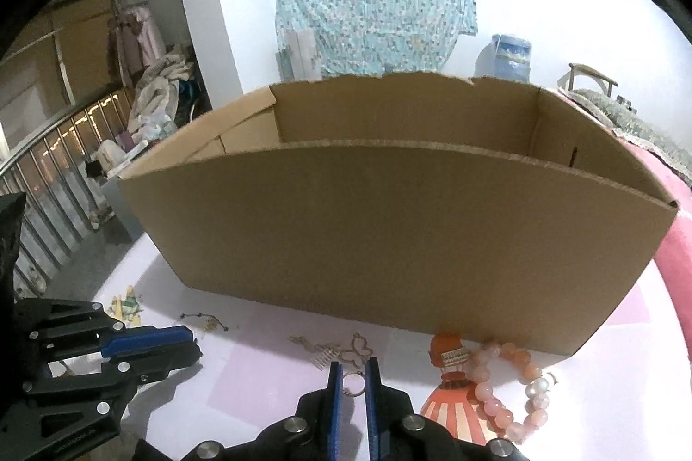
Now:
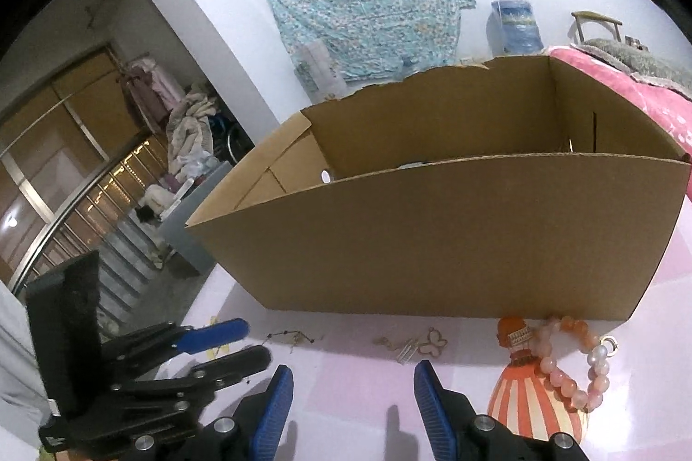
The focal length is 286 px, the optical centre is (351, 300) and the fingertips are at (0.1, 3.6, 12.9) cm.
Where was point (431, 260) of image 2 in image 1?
[372, 256]
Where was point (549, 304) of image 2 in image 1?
[491, 327]
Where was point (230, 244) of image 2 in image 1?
[158, 207]
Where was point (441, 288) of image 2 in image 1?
[375, 291]
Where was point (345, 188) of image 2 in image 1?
[290, 157]
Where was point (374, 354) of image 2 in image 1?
[290, 353]
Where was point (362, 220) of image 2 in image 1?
[305, 196]
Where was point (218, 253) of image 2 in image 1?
[144, 216]
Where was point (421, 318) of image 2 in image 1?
[347, 321]
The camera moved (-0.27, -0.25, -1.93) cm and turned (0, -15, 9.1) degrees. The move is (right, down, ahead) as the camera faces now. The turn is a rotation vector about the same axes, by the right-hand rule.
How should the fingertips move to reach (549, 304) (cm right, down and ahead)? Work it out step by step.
In image 1: (491, 327)
Lens distortion: too large to triangulate
Depth by eye: about 13.3 cm
Right of the camera: about 11.2 cm
Down from the camera: about 0.2 cm
Offset = (right, down, depth) - fingertips = (11.2, 0.2, 13.3) - (0.1, 3.6, 12.9) = (11.1, -3.4, 0.4) cm
Is that point where the fingertips would close? no
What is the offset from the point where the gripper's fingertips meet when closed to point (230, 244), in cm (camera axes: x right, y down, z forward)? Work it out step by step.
In image 1: (158, 207)
Lens distortion: too large to triangulate
Depth by eye: about 18.2 cm
Right of the camera: about -8.4 cm
Down from the camera: about -3.9 cm
Offset = (right, down, depth) - fingertips = (-8.4, -3.9, 18.2) - (0.1, 3.6, 12.9) = (-8.5, -7.5, 5.3) cm
Is that point where the fingertips would close? no
